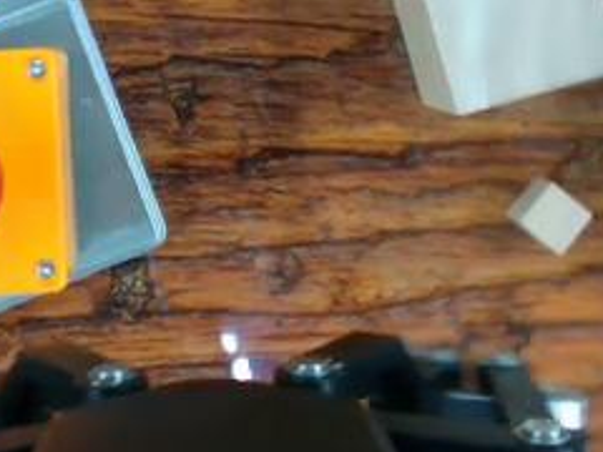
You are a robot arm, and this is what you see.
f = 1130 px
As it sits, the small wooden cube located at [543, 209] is 21 mm tall.
